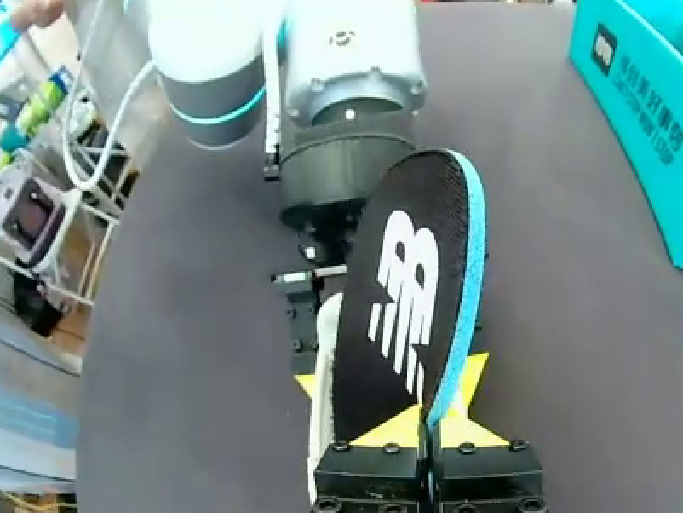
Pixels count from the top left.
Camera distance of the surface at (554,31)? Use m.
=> 0.431 m
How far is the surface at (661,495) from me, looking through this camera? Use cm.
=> 13.5 cm
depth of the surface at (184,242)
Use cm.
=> 37.9 cm
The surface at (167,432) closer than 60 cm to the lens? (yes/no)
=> yes
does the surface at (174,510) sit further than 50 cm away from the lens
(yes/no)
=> no
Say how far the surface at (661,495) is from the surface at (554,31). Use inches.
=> 25.3 in
